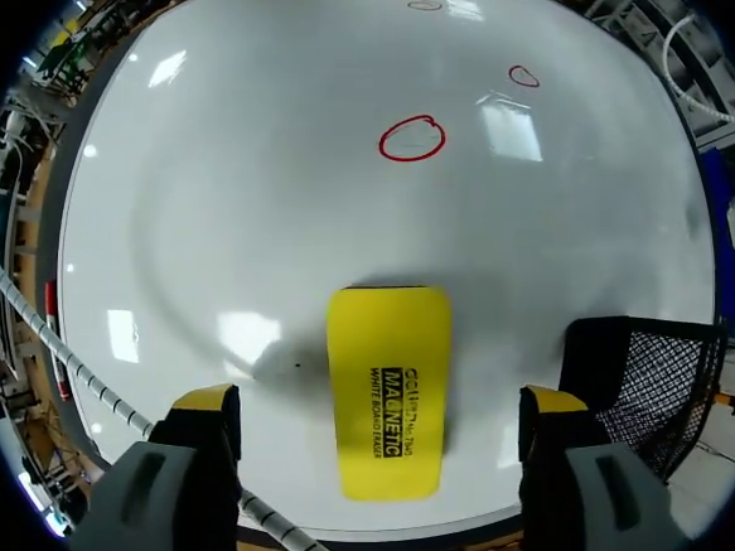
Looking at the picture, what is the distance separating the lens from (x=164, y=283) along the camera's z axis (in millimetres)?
130

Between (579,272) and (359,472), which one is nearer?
(359,472)

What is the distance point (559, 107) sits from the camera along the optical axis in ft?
0.435

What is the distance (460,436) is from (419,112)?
0.190 metres

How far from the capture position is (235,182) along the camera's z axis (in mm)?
131

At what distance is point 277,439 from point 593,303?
0.705 ft

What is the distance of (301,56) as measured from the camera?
5.29 inches

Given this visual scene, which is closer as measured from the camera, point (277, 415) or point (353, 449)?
point (353, 449)

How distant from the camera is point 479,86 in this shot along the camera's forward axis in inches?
5.23

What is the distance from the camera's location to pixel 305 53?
0.441 feet

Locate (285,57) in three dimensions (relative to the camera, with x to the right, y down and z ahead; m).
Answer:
(-0.060, -0.154, 0.134)

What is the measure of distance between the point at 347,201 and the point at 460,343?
0.093 m

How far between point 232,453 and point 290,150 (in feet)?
0.480

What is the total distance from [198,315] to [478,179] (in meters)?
0.175

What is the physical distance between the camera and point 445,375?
0.101 meters

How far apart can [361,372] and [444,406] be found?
39 millimetres

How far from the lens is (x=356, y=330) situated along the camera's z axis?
0.101m

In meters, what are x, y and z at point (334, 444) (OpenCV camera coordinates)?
(-0.019, 0.094, 0.127)

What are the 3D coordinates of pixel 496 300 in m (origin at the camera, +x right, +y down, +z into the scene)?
(0.068, 0.013, 0.128)

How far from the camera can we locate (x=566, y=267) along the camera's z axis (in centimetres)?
12.9

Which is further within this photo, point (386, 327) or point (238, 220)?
point (238, 220)
